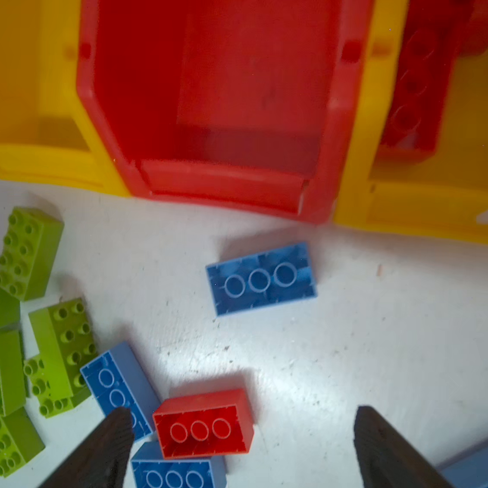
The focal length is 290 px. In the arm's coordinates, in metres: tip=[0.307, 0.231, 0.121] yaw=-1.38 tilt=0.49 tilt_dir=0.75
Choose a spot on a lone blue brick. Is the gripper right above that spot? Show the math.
Lone blue brick: at (260, 277)
Where the gripper would land: (280, 326)
Error right in the image ≈ -0.010 m
Error up in the image ≈ 0.033 m
Image right, in the arm's axes = (cos(yaw), sin(yaw)) = (cos(-1.38), sin(-1.38)) = (0.190, -0.982)
Image up, in the arm's axes = (-sin(yaw), cos(yaw)) = (0.982, 0.190)
Move = error right * image right + error up * image up = -0.010 * (0.190, -0.982) + 0.033 * (0.982, 0.190) = (0.031, 0.016) m
New position = tip + move = (0.307, 0.231) + (0.031, 0.016) = (0.338, 0.247) m
Length of the move = sqrt(0.031^2 + 0.016^2) = 0.035 m
Lined up (within 0.02 m)? 0.035 >= 0.02, so no
